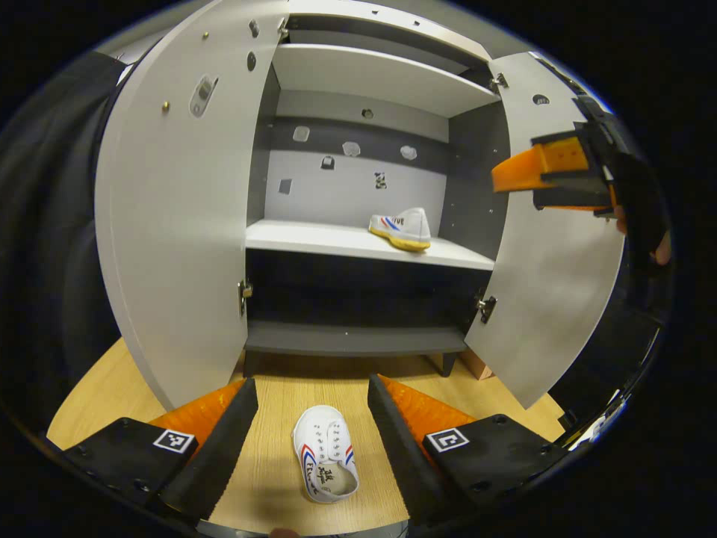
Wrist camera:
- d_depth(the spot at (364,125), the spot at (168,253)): 14.9 in.
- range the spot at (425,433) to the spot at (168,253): 7.8 in.
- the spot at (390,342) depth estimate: 17.8 in.
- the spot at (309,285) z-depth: 24.1 in.
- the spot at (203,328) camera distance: 7.9 in.
